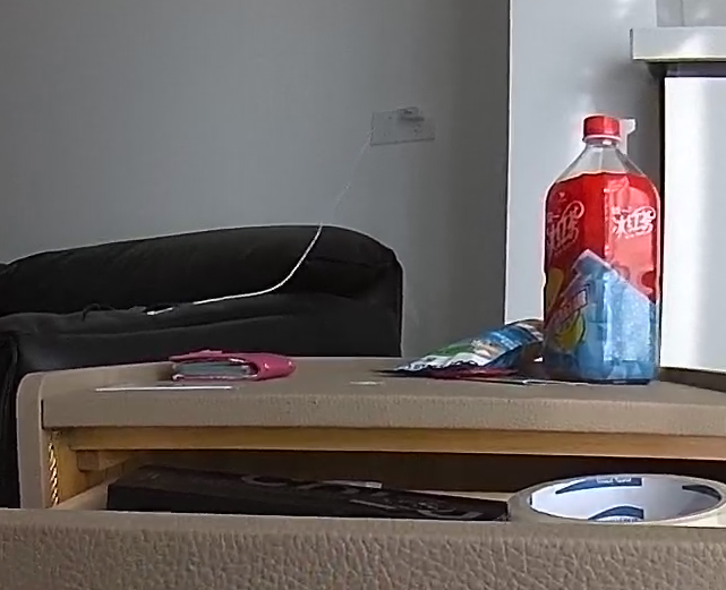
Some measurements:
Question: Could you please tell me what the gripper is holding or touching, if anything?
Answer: No gripper is visible in the photo, and nothing can be seen being held.

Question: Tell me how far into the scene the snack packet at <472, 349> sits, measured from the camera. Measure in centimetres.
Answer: 67.4 centimeters

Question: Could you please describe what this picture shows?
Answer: A brownish-grey piece of furniture with an open drawer holding a black box and a roll of tape has a red-labelled drink bottle, a colourful packet and a pink item on top, with a black sofa and a wall socket behind it.

